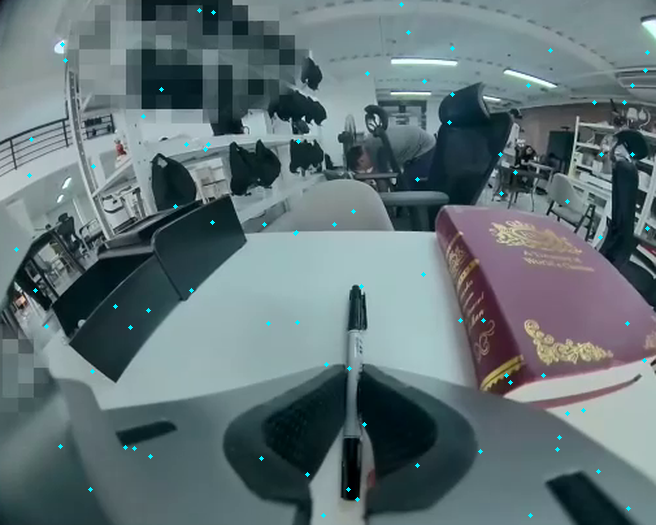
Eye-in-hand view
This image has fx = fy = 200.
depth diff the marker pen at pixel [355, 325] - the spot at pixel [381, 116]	-86.7 cm.
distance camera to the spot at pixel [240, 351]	13.8 cm.
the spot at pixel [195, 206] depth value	27.5 cm.
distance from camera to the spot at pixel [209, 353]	14.0 cm.
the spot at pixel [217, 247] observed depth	25.8 cm.
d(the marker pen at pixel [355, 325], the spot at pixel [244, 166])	98.1 cm.
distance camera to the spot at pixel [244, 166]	86.3 cm.
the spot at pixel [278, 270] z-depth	22.8 cm.
